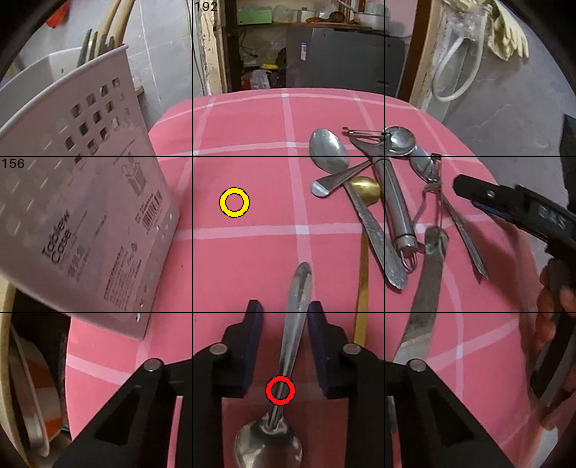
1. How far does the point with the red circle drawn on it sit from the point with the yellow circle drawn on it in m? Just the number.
0.138
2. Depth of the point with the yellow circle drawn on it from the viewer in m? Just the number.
0.171
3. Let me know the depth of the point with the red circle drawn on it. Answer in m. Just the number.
0.096
